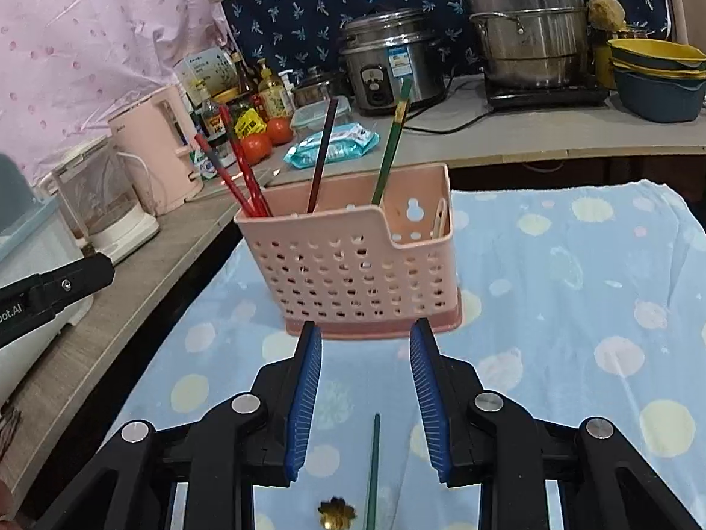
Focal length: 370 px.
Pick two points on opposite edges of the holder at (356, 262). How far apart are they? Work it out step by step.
Real size ≈ 16.2 cm
Opposite edges: (341, 175), (357, 340)
Apparent size = √((357 − 341)² + (340 − 175)²) = 166 px
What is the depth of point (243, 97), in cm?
101.8
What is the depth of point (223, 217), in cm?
61.0
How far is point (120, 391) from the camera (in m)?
0.402
